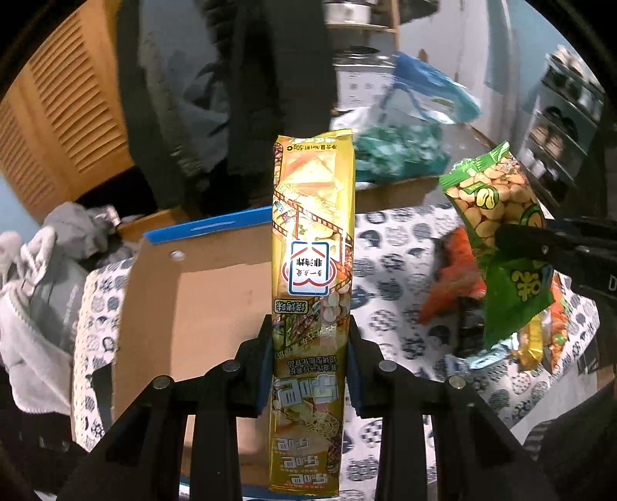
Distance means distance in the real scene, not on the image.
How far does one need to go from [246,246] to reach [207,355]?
165mm

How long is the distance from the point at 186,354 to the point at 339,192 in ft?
1.021

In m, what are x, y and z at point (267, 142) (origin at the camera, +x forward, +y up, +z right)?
(0.550, 0.303, -0.102)

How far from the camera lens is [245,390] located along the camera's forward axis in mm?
69

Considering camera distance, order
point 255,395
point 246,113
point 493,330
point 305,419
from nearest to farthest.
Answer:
point 255,395 < point 305,419 < point 493,330 < point 246,113

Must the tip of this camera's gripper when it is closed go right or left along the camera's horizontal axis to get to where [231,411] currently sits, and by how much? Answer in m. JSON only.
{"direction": "left", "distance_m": 0.024}

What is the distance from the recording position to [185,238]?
11.60 inches

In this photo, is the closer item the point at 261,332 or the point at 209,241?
the point at 261,332

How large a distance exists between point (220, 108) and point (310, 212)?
53.5 centimetres

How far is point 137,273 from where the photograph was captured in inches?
10.06

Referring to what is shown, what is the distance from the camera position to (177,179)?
0.516m

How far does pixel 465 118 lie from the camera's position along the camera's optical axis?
37.7cm

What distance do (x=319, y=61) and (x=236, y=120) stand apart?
0.244 meters

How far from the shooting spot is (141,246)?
270mm

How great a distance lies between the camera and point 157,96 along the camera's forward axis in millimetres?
338

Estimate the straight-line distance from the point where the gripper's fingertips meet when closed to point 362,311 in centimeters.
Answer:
18.0

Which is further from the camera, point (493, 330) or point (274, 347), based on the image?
point (493, 330)

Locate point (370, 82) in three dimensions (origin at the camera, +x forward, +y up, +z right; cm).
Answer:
(56.7, 55.3, 20.0)

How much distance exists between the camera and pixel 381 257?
34.6 centimetres

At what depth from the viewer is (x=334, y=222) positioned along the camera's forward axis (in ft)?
0.348

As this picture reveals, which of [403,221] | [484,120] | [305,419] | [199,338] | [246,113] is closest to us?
[305,419]

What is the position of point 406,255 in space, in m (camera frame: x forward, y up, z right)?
(0.350, 0.006, 0.156)

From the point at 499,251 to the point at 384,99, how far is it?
535mm

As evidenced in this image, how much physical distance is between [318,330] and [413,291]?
264 mm

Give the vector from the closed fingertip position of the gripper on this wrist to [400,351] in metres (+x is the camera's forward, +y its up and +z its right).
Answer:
(0.131, -0.079, 0.116)

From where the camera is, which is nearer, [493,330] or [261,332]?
[261,332]

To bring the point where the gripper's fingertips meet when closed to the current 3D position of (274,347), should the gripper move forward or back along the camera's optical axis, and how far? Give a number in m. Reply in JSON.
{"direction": "back", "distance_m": 0.031}
